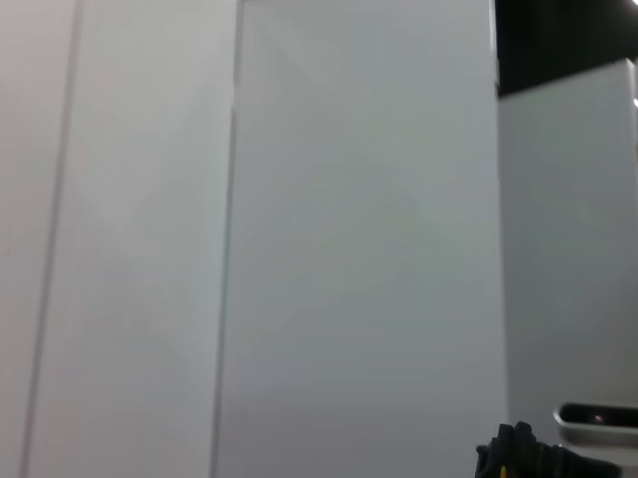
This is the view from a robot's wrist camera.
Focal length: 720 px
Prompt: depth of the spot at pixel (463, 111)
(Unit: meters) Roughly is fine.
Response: approx. 1.05 m

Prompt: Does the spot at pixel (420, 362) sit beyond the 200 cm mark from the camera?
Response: no

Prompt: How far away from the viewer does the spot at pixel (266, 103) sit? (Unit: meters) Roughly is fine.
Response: approx. 1.13 m

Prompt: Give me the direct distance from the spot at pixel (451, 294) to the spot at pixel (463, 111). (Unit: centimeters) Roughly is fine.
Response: approx. 27 cm

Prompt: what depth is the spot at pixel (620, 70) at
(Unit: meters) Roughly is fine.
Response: approx. 1.56 m

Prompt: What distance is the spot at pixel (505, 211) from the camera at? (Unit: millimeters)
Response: approx. 1687 mm

